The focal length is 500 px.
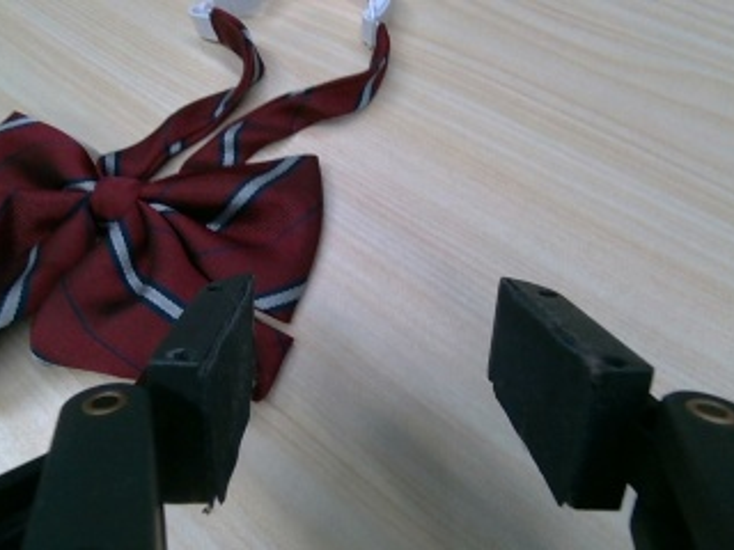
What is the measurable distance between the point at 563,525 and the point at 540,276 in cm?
6.9

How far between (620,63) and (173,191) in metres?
0.171

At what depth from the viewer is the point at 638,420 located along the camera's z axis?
7.1cm

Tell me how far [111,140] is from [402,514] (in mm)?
160

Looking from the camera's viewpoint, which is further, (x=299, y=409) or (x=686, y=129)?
(x=686, y=129)

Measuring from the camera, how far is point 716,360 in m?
0.148

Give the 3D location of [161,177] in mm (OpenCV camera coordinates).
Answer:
(-73, -35, 172)

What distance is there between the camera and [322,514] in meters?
0.129

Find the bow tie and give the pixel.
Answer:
(97, 260)

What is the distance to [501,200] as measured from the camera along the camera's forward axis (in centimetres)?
16.9

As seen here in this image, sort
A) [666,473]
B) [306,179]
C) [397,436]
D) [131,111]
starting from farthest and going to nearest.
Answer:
[131,111] > [306,179] > [397,436] > [666,473]

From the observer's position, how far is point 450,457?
0.443 feet

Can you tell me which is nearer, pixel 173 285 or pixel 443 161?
pixel 173 285

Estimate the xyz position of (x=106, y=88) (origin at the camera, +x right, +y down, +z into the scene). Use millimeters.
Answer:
(-104, -74, 189)

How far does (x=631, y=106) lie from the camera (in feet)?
0.610

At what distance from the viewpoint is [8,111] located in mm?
184

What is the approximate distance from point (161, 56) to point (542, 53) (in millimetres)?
151

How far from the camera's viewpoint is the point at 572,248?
0.162 meters
